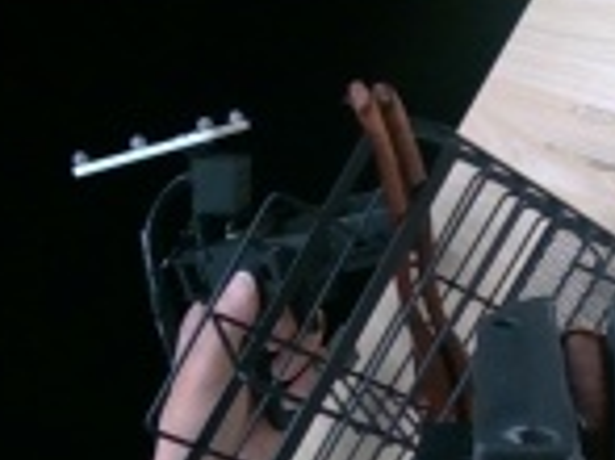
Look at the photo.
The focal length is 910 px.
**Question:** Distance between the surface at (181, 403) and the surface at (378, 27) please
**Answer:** Approximately 77.1 cm

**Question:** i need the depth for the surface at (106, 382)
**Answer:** Approximately 125.0 cm

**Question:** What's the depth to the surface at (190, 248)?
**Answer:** Approximately 48.9 cm

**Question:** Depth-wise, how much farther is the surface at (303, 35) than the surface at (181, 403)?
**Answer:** Approximately 66.4 cm

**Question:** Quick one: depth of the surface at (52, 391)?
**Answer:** Approximately 123.6 cm

